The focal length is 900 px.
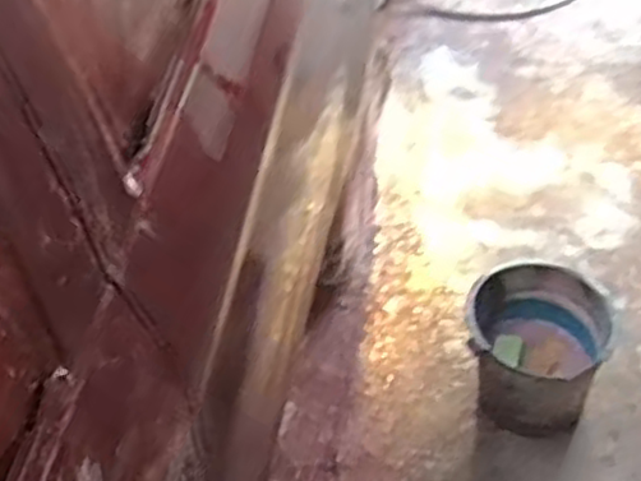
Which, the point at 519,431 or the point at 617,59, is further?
the point at 617,59

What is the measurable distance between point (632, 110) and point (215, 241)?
146.9 cm

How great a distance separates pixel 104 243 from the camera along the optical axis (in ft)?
2.14

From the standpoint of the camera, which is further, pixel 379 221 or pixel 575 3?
pixel 575 3

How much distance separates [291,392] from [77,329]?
47.00 inches

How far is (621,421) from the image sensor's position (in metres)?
1.59

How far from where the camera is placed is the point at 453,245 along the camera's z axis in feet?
6.39

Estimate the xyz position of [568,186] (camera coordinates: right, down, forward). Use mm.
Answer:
(549, -119, 1972)

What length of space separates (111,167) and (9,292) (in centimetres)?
15.2

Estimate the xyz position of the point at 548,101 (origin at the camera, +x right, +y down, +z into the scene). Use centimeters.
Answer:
(55.3, -33.8, 216.0)

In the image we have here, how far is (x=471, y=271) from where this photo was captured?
75.78 inches

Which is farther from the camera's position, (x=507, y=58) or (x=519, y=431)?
(x=507, y=58)

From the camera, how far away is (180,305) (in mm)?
983

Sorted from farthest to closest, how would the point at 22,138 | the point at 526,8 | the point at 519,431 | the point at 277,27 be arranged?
the point at 526,8 > the point at 519,431 > the point at 277,27 > the point at 22,138

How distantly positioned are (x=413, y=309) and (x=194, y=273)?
38.73 inches

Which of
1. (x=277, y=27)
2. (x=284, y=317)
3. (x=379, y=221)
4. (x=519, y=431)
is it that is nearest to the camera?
(x=277, y=27)

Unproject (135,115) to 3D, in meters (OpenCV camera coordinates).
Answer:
(-0.146, -0.099, 0.713)

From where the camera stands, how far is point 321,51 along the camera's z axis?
5.482 feet

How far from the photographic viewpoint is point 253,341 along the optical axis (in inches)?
70.06

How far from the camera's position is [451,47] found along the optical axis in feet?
7.90

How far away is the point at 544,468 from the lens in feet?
5.10

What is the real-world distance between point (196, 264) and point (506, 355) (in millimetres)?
841

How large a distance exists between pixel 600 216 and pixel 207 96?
130.4 cm
